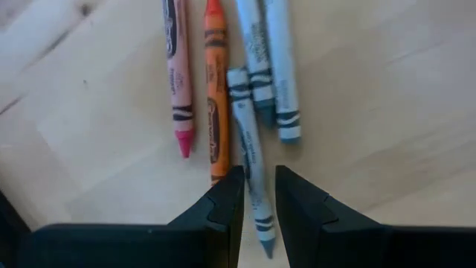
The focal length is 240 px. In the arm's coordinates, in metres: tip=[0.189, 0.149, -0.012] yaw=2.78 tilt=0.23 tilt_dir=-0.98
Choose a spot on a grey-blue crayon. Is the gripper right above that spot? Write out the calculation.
Grey-blue crayon: at (236, 75)
Going straight down, the gripper lands at: (261, 178)
Gap right in the image ≈ -0.010 m
Gap up in the image ≈ 0.046 m
Image right, in the arm's axes = (cos(yaw), sin(yaw)) = (cos(2.78), sin(2.78)) = (-0.935, 0.354)
Image up, in the arm's axes = (-sin(yaw), cos(yaw)) = (-0.354, -0.935)
Move = gap right × image right + gap up × image up = -0.010 × (-0.935, 0.354) + 0.046 × (-0.354, -0.935) = (-0.007, -0.047) m
New position = tip + move = (0.189, 0.149) + (-0.007, -0.047) = (0.182, 0.102) m
Distance to move = √((-0.007)² + (-0.047)²) = 0.048 m
Lined up (within 0.02 m)? 0.048 ≥ 0.02, so no
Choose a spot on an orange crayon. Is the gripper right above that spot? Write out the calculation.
Orange crayon: at (216, 23)
Going straight down, the gripper lands at: (261, 178)
Gap right in the image ≈ -0.018 m
Gap up in the image ≈ 0.065 m
Image right, in the arm's axes = (cos(yaw), sin(yaw)) = (cos(2.78), sin(2.78)) = (-0.935, 0.354)
Image up, in the arm's axes = (-sin(yaw), cos(yaw)) = (-0.354, -0.935)
Move = gap right × image right + gap up × image up = -0.018 × (-0.935, 0.354) + 0.065 × (-0.354, -0.935) = (-0.006, -0.067) m
New position = tip + move = (0.189, 0.149) + (-0.006, -0.067) = (0.183, 0.082) m
Distance to move = √((-0.006)² + (-0.067)²) = 0.067 m
Lined up (within 0.02 m)? 0.067 ≥ 0.02, so no
